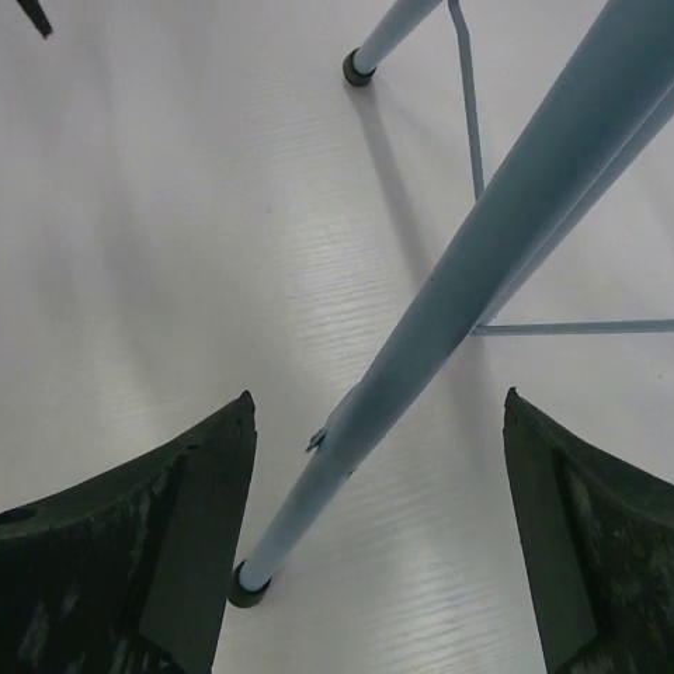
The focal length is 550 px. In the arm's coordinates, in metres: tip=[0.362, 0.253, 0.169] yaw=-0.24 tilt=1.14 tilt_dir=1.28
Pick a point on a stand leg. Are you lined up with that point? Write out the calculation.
Stand leg: at (642, 42)
Going straight down, the gripper lands at: (378, 412)
Gap right in the image ≈ 0.029 m
Gap up in the image ≈ 0.038 m
Image right, in the arm's axes = (cos(yaw), sin(yaw)) = (cos(-0.24), sin(-0.24)) = (0.971, -0.238)
Image up, in the arm's axes = (-sin(yaw), cos(yaw)) = (0.238, 0.971)
Move = gap right × image right + gap up × image up = 0.029 × (0.971, -0.238) + 0.038 × (0.238, 0.971) = (0.037, 0.030) m
New position = tip + move = (0.362, 0.253) + (0.037, 0.030) = (0.399, 0.283) m
Distance to move = √(0.037² + 0.030²) = 0.048 m
Lined up (within 0.02 m)? 0.048 ≥ 0.02, so no
